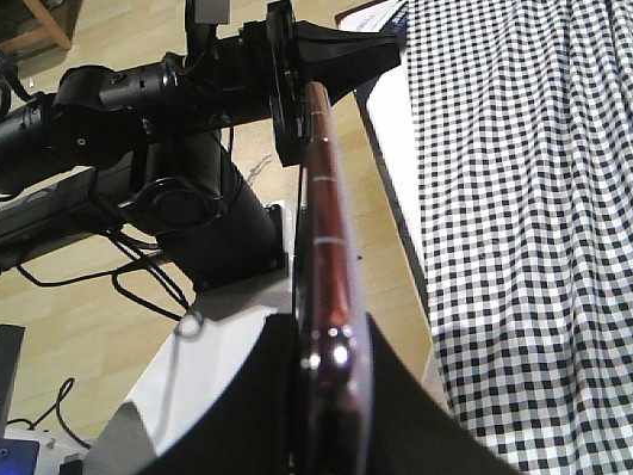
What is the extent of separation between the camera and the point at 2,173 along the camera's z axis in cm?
44.5

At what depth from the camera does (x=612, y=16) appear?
3.115ft

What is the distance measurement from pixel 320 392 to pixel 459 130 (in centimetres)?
84.7

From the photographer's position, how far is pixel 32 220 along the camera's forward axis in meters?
0.501

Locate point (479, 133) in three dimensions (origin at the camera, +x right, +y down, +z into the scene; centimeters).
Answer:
(24.3, -15.5, 87.2)

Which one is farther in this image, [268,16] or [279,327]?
[268,16]

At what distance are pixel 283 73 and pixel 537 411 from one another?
0.441 metres

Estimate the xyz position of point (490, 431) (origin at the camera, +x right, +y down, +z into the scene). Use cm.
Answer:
(18.0, 20.1, 62.4)

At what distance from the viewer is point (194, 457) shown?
73 mm

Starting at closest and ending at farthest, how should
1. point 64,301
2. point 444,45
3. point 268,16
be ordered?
point 268,16
point 444,45
point 64,301

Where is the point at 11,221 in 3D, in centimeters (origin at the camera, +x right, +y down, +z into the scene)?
(-26.0, -1.4, 50.9)

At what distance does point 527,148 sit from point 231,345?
517 millimetres

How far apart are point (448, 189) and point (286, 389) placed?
75.0 centimetres

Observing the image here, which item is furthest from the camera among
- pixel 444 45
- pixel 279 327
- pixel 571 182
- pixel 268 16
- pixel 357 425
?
pixel 444 45

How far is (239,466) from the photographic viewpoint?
7.2 centimetres

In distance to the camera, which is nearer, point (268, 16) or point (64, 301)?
point (268, 16)

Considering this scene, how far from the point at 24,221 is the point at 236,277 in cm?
18.9

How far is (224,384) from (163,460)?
1.563ft

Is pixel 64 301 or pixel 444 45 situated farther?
pixel 64 301

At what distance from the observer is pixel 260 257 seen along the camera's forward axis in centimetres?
55.4

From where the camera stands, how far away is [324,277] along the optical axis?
96 millimetres

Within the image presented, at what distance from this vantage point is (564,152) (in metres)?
0.806

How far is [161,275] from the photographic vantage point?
1.795 ft
